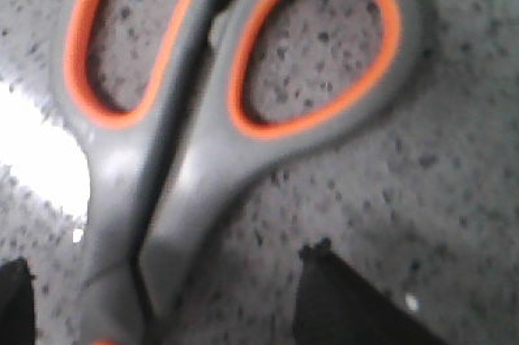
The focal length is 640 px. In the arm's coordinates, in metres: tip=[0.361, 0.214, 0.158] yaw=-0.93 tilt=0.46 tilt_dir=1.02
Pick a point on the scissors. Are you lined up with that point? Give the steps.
Scissors: pixel (161, 192)
Going straight down, the gripper lands at: (194, 278)
Gap right in the picture ≈ -0.007 m
Gap up in the picture ≈ 0.019 m
Picture right, in the arm's axes = (cos(yaw), sin(yaw)) = (cos(-0.93), sin(-0.93)) = (0.598, -0.802)
Picture up, in the arm's axes = (-sin(yaw), cos(yaw)) = (0.802, 0.598)
Move = gap right × picture right + gap up × picture up = -0.007 × (0.598, -0.802) + 0.019 × (0.802, 0.598) = (0.011, 0.017) m
New position = tip + move = (0.361, 0.214) + (0.011, 0.017) = (0.372, 0.231) m
Distance to move = √(0.011² + 0.017²) = 0.02025 m
Lined up (within 0.02 m)? 0.02025 ≥ 0.02, so no
